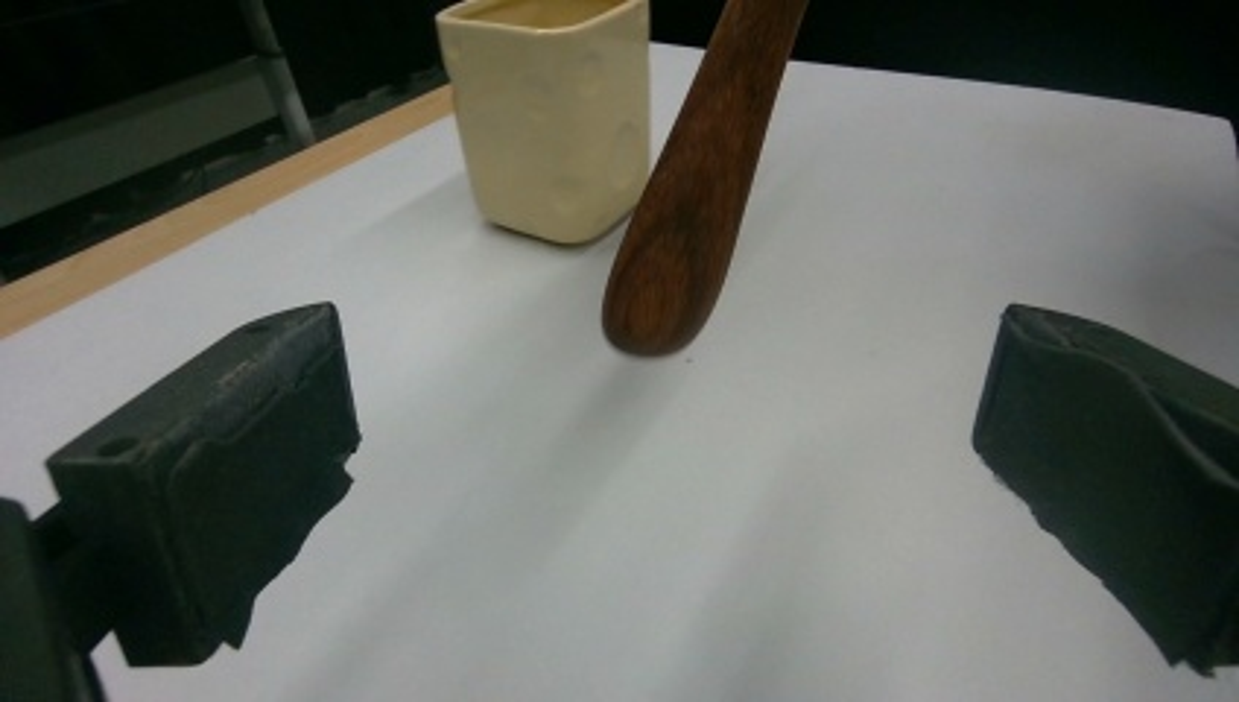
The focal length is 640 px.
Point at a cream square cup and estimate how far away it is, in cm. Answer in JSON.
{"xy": [550, 118], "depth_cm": 29.0}
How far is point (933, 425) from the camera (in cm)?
23.9
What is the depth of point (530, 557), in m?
0.20
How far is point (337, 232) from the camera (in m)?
0.36
